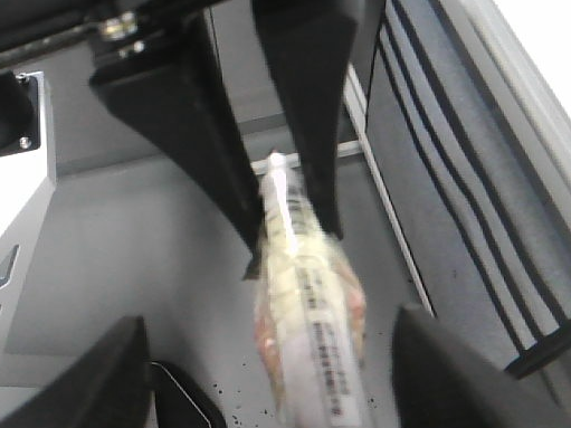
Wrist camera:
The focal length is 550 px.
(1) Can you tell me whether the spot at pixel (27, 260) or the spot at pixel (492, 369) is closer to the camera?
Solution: The spot at pixel (492, 369)
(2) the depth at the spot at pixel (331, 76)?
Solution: 11.9 cm
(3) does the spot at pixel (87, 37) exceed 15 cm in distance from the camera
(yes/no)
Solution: No
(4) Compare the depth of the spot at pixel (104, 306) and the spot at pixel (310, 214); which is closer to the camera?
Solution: The spot at pixel (310, 214)
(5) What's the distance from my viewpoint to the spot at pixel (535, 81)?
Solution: 33.3 cm
